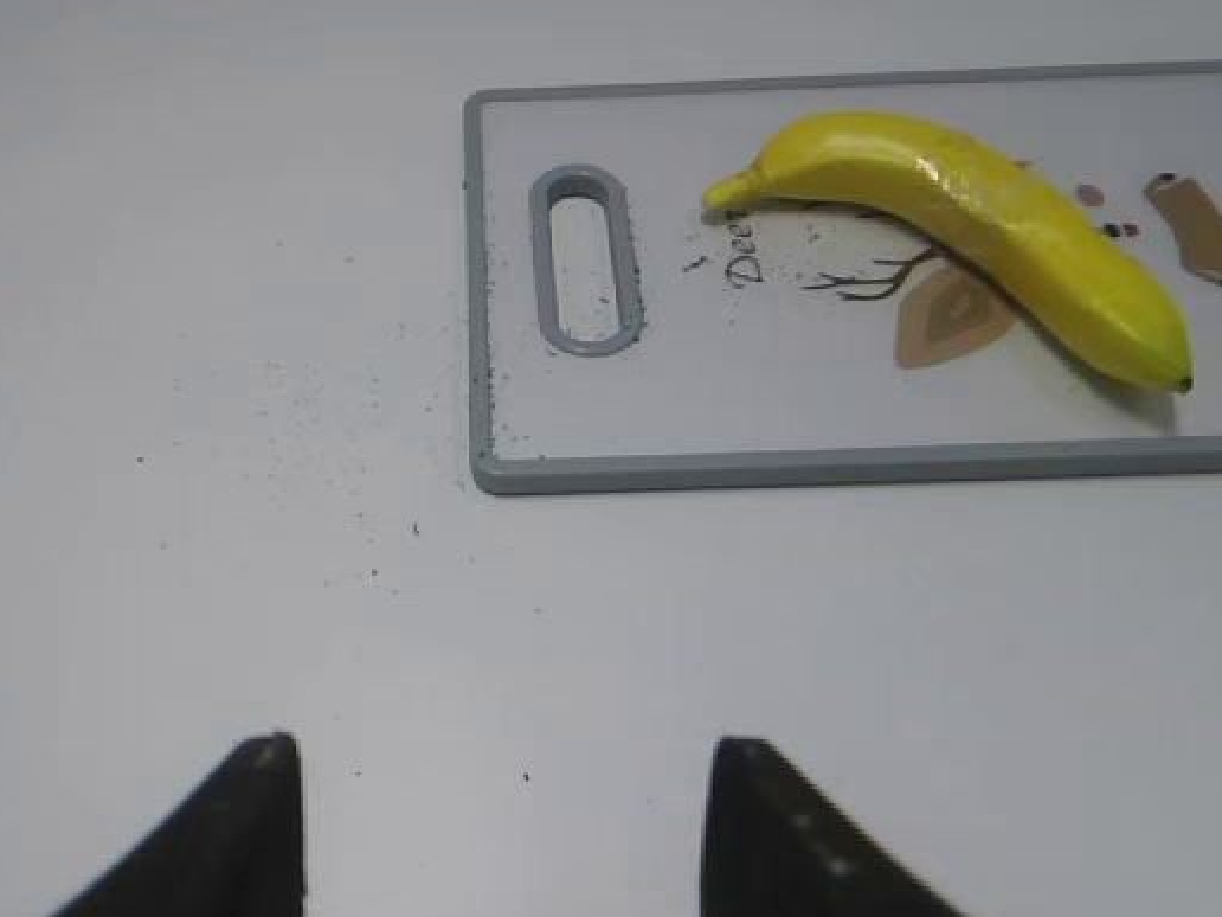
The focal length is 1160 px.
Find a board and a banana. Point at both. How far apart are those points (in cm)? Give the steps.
Board: pixel (500, 292), depth ≈ 46.9 cm
Banana: pixel (972, 204), depth ≈ 43.7 cm
Difference across the image ≈ 17.7 cm
Depth difference = 46.9 − 43.7 = 3.2 cm
Distance = √(difference across the image² + depth difference²) = √(17.7² + 3.2²) = 18.0 cm
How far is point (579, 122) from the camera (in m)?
0.532
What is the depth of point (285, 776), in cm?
10.8
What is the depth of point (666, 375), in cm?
43.6
